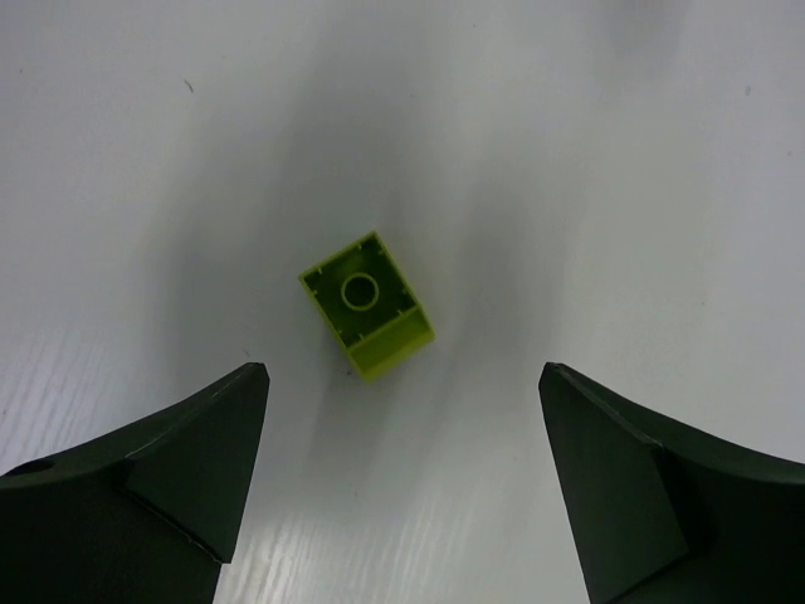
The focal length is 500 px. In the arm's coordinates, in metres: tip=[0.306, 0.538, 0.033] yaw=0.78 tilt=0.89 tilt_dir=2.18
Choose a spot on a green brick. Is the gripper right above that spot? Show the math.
Green brick: pixel (359, 290)
Spot straight below the gripper: (385, 369)
Gap right in the picture ~ -0.009 m
Gap up in the picture ~ 0.029 m
Picture right, in the arm's axes = (cos(yaw), sin(yaw)) = (cos(0.78), sin(0.78)) = (0.711, 0.703)
Picture up, in the arm's axes = (-sin(yaw), cos(yaw)) = (-0.703, 0.711)
Move = gap right * picture right + gap up * picture up = -0.009 * (0.711, 0.703) + 0.029 * (-0.703, 0.711) = (-0.027, 0.014) m
Target = tip + move = (0.306, 0.538) + (-0.027, 0.014) = (0.279, 0.552) m
Length of the move = sqrt((-0.027)**2 + 0.014**2) = 0.030 m
Lined up (within 0.02 m)? 0.030 >= 0.02, so no
